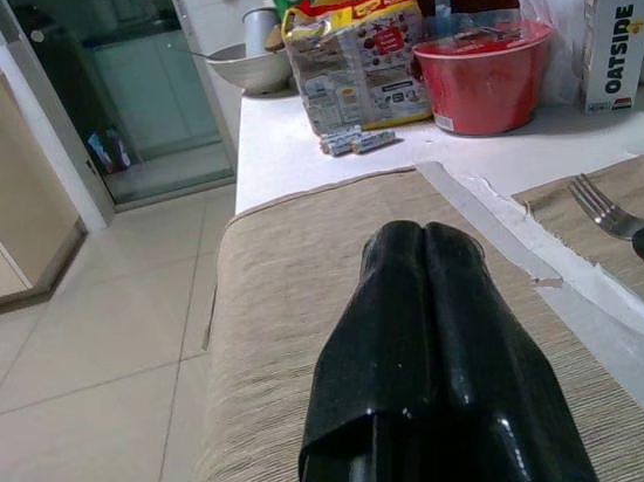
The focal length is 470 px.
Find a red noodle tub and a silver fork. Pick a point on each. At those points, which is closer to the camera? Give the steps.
Red noodle tub: pixel (485, 70), depth ~ 43.4 cm
Silver fork: pixel (615, 221), depth ~ 31.4 cm
Comparison: 31.4 < 43.4
Closer to the camera: silver fork
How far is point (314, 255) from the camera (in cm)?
33.1
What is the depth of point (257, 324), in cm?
27.8
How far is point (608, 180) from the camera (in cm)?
36.0
